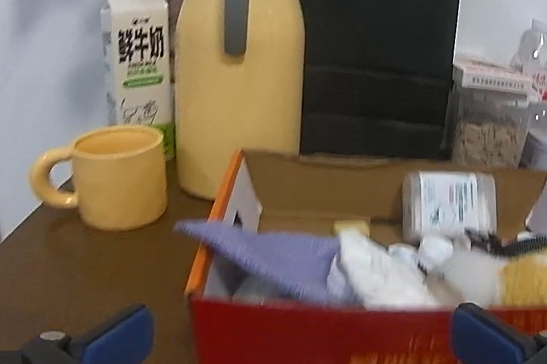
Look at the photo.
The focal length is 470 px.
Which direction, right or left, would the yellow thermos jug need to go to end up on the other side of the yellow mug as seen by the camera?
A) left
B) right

A) left

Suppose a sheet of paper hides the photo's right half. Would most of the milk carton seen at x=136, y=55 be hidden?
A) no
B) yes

A) no

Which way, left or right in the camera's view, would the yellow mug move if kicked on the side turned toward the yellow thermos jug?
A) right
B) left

B) left

